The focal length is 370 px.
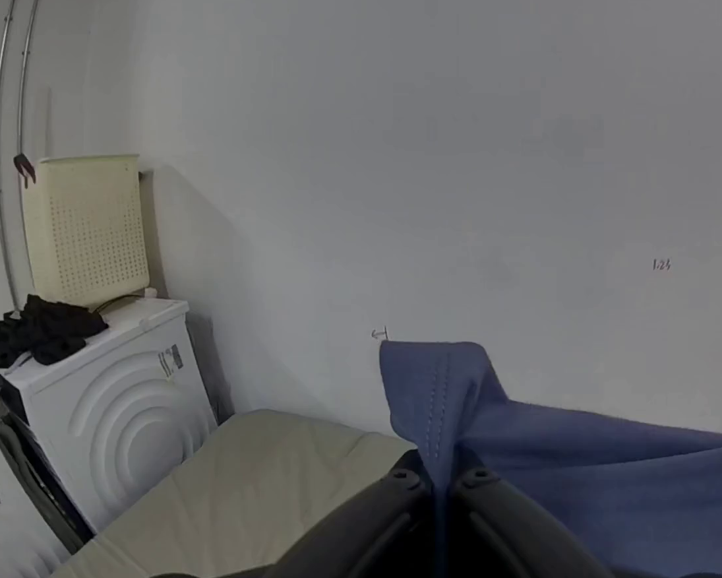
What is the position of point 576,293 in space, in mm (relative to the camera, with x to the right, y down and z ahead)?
(446, 10, 690)

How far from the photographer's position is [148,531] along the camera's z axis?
635 millimetres

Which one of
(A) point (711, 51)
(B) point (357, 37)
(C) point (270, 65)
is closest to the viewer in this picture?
(A) point (711, 51)

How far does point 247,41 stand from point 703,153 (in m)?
1.160

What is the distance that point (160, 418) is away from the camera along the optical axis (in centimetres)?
97.5

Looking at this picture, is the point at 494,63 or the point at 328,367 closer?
the point at 494,63

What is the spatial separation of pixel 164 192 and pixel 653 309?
1.468 meters

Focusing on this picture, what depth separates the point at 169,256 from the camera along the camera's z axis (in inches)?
49.23

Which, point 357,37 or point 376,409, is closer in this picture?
point 357,37

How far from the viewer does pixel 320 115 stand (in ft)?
2.793

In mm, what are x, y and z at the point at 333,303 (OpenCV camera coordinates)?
(-72, 36, 971)

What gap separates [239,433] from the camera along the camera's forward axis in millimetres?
992

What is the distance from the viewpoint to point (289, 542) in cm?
61.7

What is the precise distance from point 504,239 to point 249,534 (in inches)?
31.79

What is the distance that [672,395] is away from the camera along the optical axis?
630 millimetres

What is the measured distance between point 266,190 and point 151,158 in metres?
0.584

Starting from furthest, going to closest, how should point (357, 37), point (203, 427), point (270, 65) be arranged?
1. point (203, 427)
2. point (270, 65)
3. point (357, 37)

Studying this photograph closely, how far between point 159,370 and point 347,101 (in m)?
0.878

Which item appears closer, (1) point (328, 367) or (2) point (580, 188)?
(2) point (580, 188)

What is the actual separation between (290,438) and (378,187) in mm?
680

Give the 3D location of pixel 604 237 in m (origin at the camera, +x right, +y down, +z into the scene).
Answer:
(0.482, -0.106, 0.636)

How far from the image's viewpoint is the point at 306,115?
86.7 centimetres

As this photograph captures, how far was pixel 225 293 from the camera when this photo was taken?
1154 millimetres
